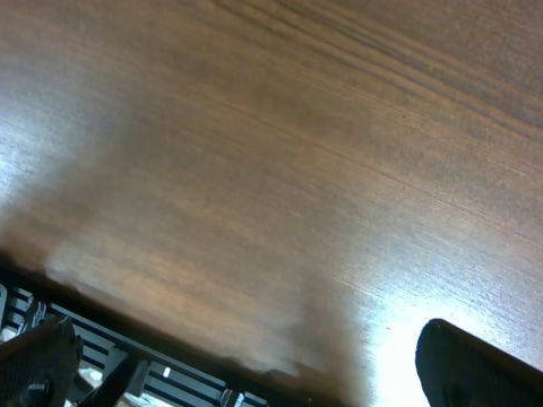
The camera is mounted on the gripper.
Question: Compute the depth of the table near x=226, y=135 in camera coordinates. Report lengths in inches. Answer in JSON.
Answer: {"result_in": 13.0}

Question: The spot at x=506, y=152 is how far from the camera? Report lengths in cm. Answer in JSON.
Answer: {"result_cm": 30.9}

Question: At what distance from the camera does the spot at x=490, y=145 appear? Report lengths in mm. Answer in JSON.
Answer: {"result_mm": 309}

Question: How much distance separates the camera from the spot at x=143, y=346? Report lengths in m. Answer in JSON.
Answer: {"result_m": 0.375}

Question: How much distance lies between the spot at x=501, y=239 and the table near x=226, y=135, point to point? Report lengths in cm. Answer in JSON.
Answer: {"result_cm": 25.5}

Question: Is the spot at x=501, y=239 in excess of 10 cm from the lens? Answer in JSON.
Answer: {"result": true}

